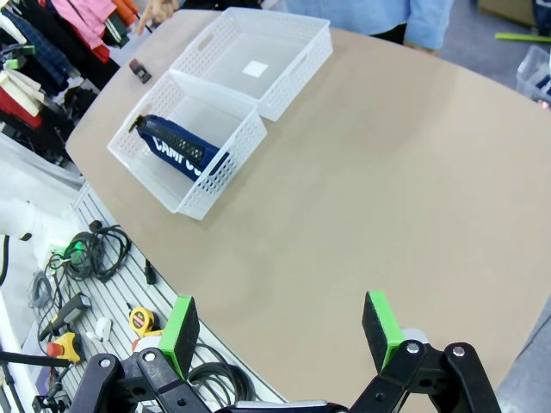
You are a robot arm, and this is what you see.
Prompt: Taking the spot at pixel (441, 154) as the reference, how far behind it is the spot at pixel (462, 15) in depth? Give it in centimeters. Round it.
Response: 113

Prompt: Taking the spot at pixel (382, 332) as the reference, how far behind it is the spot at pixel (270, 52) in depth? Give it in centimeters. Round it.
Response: 51

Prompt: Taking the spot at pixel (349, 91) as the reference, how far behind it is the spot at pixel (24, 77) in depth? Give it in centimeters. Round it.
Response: 75

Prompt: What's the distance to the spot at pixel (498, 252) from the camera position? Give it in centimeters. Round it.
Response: 34

